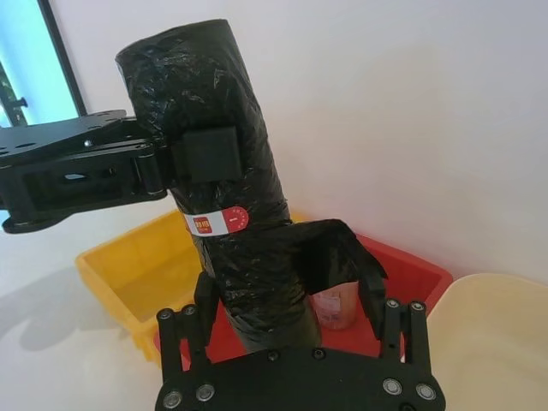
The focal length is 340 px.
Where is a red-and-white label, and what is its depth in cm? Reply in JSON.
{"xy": [229, 220], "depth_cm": 13.6}
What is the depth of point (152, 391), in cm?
32.6
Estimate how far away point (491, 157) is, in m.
0.291
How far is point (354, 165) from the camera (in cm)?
38.9
